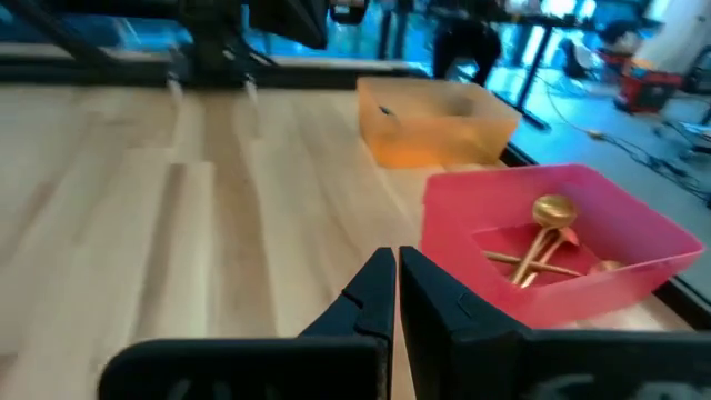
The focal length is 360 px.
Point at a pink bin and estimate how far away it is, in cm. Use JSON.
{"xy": [478, 201], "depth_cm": 34.3}
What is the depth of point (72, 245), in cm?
27.8
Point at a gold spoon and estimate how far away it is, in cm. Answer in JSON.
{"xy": [544, 268], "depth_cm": 30.6}
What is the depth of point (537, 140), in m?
2.733
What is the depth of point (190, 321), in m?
0.239
